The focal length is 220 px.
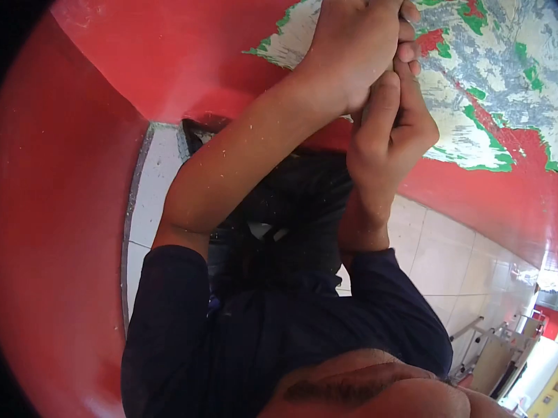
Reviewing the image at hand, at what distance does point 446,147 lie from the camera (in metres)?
0.317

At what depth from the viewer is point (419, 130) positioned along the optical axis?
125 mm

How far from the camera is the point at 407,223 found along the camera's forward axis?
2.909 feet

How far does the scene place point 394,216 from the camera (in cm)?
85.8

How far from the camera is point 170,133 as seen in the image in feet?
2.245

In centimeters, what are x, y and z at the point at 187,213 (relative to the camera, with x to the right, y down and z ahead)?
(-10.0, 0.4, 21.8)

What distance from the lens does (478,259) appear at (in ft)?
3.616

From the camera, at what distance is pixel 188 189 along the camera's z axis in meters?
0.207

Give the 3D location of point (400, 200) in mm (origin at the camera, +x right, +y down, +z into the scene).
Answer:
(552, -42, 867)

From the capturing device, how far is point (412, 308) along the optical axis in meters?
0.210

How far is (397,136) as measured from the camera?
136 mm

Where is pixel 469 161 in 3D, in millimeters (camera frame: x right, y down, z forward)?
(394, -109, 308)
